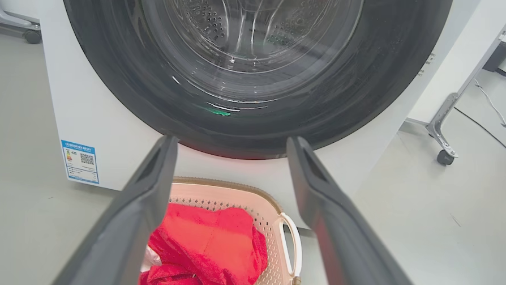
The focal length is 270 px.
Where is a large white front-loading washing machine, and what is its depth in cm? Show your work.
Position in the image: (245, 13)
Edges: (46, 58), (441, 58)
Apparent size = 441 - 46 = 395 px
Real size ≈ 59.2 cm
Distance = focal length × real size / apparent size = 270 × 59.2 / 395 = 40.5 cm
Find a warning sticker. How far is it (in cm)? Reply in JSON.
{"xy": [79, 153], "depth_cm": 52.9}
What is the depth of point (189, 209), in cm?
47.5
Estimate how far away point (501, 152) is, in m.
1.340
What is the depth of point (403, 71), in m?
0.352
